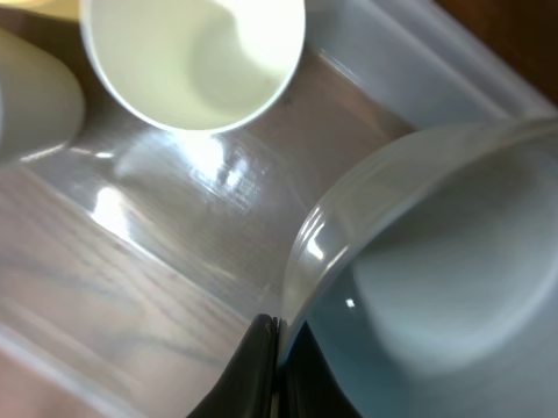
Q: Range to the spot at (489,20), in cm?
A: 20.2 centimetres.
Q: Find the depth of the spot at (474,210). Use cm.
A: 12.8 centimetres.
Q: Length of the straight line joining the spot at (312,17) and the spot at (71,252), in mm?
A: 203 millimetres.
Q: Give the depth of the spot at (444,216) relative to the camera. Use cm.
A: 12.9 centimetres.
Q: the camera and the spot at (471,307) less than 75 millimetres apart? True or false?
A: False.
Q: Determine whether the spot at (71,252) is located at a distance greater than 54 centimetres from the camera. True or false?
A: False.
